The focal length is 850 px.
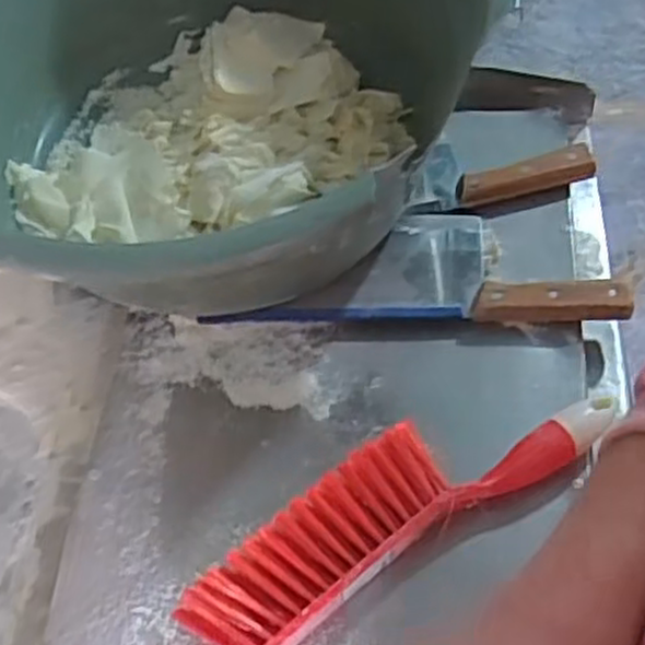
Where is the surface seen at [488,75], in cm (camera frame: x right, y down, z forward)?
(15.3, -22.6, 76.9)

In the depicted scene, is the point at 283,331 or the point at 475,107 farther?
the point at 475,107

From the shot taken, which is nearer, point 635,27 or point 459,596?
point 459,596

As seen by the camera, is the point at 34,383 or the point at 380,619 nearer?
the point at 380,619

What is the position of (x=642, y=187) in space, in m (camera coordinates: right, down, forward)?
(0.735, -0.310, 1.893)

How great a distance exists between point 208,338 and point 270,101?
0.692ft

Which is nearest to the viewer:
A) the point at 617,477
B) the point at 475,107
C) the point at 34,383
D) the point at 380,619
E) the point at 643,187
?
the point at 617,477

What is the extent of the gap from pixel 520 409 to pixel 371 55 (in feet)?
1.164

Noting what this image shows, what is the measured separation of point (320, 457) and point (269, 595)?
114mm

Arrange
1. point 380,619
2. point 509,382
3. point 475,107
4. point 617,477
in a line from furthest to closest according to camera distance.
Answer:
point 475,107
point 509,382
point 380,619
point 617,477

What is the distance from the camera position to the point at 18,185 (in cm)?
70.1

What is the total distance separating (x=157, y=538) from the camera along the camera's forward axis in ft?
1.874

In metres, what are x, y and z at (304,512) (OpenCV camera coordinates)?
(-0.010, 0.119, 0.530)

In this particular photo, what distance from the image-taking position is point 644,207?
6.082ft

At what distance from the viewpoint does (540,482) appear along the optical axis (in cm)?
55.8

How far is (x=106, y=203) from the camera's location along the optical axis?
0.689 metres

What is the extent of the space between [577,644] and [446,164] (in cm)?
49.6

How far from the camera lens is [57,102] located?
2.612 feet

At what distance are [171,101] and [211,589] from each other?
445 millimetres

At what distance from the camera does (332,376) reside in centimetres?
63.3

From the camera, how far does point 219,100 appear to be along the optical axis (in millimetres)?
714

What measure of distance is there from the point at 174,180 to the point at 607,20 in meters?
2.015

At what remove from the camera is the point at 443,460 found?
59.4cm
